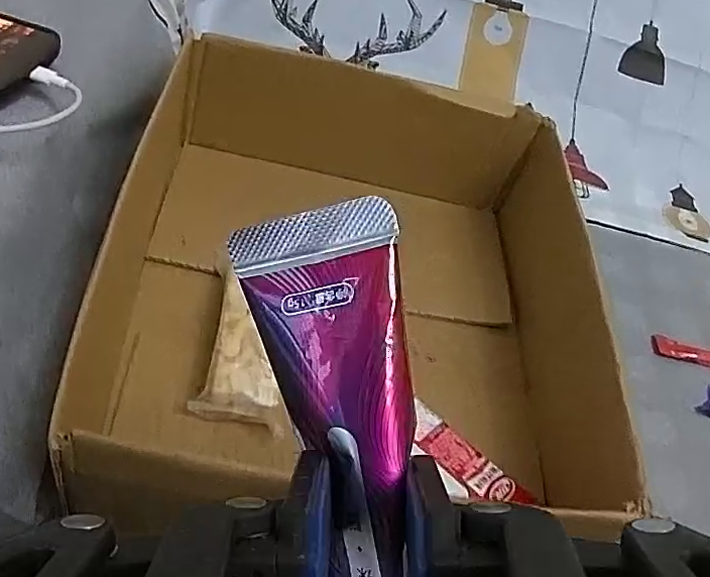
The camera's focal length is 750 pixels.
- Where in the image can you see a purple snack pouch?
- (337, 337)
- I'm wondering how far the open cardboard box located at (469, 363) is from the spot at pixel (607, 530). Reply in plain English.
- Around 194 mm.
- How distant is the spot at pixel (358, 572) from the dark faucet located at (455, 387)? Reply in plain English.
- There isn't a dark faucet in this view.
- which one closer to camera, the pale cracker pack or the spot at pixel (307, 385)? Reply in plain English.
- The spot at pixel (307, 385) is nearer.
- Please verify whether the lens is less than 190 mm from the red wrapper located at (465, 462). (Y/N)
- N.
